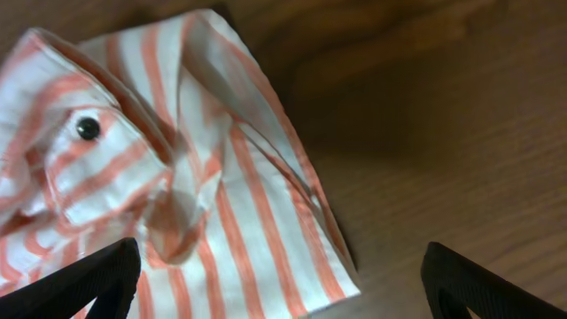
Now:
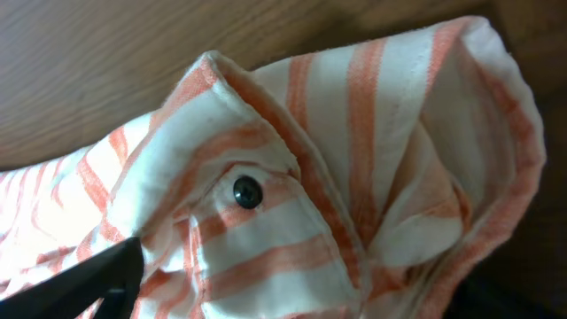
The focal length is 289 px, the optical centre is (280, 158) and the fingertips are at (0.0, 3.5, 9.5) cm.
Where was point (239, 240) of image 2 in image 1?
[87, 163]
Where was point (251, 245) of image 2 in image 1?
[96, 164]
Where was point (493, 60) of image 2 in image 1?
[227, 34]
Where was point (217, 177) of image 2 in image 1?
[61, 119]
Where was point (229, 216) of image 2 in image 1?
[76, 148]
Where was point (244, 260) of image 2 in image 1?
[92, 174]
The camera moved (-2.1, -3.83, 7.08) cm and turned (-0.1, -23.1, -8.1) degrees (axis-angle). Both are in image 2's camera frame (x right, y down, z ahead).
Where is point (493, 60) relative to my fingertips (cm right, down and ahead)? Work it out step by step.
In image 1: (227, 34)
Lens distortion: small
Corrected for the turn = (227, 34) rotated by (0.1, 23.1, 8.1) degrees = (364, 33)
Disparity in x = 364 − 493 = -129 px
Pixels from centre = 364 − 280 = 84 px
Depth = (focal length × move right − pixels from centre × move ahead) ÷ disparity = (289 × (-2.1) − 84 × 7.08) ÷ (-129) = (-606.9 − 594.72) ÷ (-129) = -1201.62 ÷ (-129) = 9.3 cm
Right of the camera ≈ 7.0 cm
Down from the camera ≈ -3.2 cm
From the fingertips = (right, down, depth) − fingertips = (7.0, -3.2, 9.3) − (0.0, 3.5, 9.5) = (7.0, -6.7, -0.2) cm
Would the fingertips close on that exact spot? no
